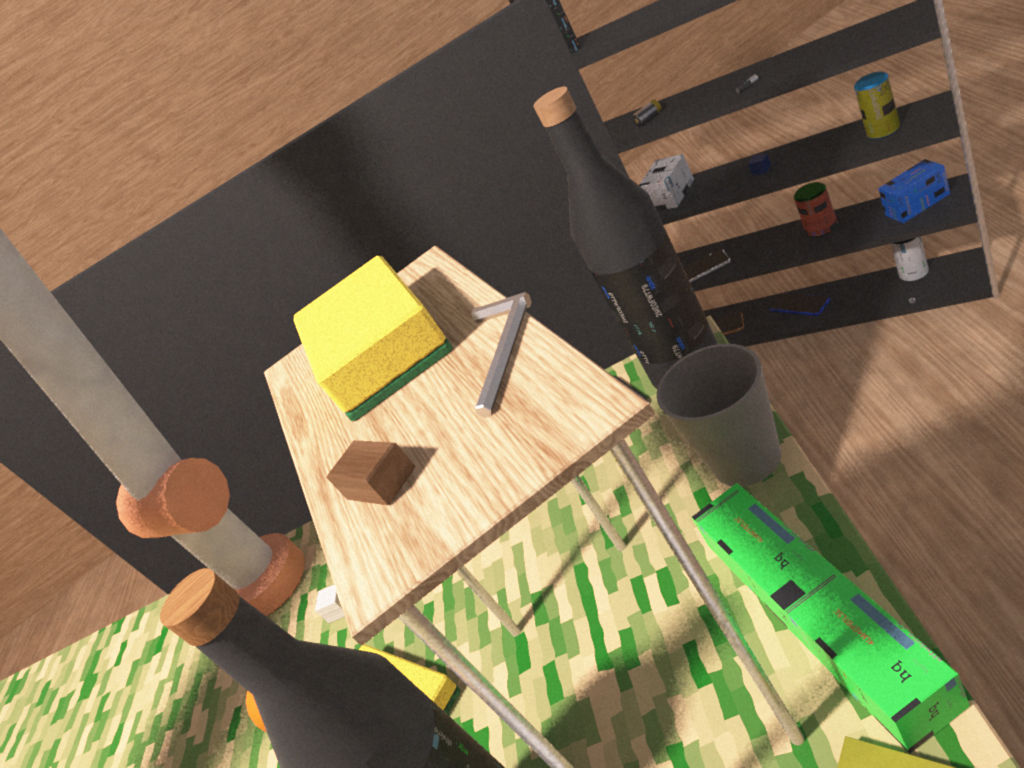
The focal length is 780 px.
For this image, is the camera closer to the cup @ (733, 430) or not, when compared with the box @ (835, 620)? Return a boolean.
false
quick check: the point at (248, 717) or the block @ (371, 472) closer to cam?
block @ (371, 472)
Please tell me the depth of the bottle @ (625, 246) as seen from the camera. I need it in centimeters. Number only.
66.5
Does the point at (415, 48) lie farther from the camera than the point at (458, 753)? Return a boolean.
true
What's the range from the camera to the point at (104, 653)? I need it in centimeters. Number only.
93.1
how far apart the point at (492, 607) and the cup @ (733, 430)
I need it in centimeters. Number only.
23.3
The point at (835, 711) is how far from the box @ (835, 620)? I need it in centimeters. Number only.
5.5
Check which of the point at (773, 521) and the point at (835, 711) is farther from the camera.
point at (773, 521)
